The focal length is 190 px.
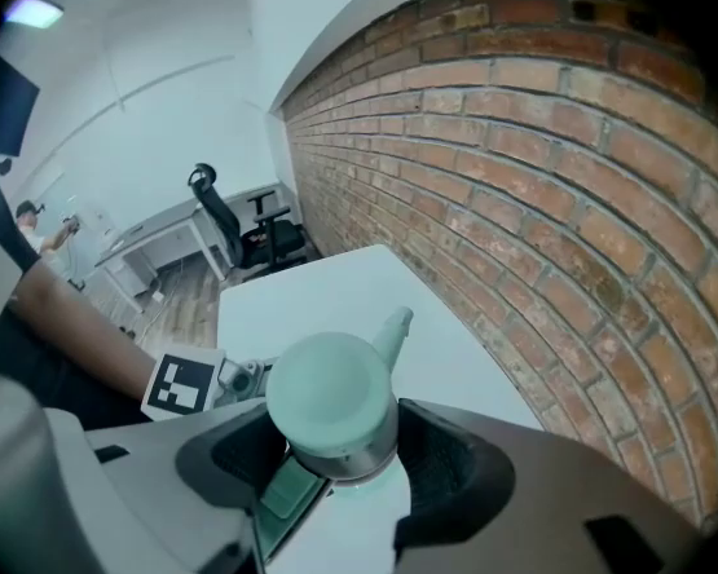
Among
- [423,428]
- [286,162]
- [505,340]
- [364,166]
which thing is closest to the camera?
[423,428]

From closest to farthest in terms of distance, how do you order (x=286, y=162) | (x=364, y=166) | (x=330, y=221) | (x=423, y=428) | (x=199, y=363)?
1. (x=423, y=428)
2. (x=199, y=363)
3. (x=364, y=166)
4. (x=330, y=221)
5. (x=286, y=162)

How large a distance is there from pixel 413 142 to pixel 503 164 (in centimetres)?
24.2

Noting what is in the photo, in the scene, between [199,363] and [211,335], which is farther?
[211,335]

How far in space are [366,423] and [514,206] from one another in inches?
15.09

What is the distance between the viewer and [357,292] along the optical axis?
54.0 cm

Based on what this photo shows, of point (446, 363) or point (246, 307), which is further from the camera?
point (246, 307)

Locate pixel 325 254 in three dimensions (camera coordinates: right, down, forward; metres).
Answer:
(-0.291, -0.290, 1.682)

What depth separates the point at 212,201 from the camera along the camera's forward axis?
1001 millimetres

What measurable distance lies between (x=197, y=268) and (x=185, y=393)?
8.385 ft

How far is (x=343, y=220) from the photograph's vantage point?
1036mm

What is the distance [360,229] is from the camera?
0.876m

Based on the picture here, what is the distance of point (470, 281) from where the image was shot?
41.1cm

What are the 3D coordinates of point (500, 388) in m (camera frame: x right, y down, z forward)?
(0.303, 0.206, 0.335)

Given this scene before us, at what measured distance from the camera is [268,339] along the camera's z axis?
0.427 m

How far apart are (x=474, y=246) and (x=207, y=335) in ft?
5.715

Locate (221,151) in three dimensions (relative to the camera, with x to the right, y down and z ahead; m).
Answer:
(-1.354, -1.424, 1.529)

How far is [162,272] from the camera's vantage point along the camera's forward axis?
1.887m

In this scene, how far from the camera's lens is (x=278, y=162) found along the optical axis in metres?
1.833

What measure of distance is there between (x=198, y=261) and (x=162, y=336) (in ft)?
3.706

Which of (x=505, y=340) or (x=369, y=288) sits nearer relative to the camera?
(x=505, y=340)

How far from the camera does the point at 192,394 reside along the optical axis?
0.377ft

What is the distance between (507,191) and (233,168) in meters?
2.365
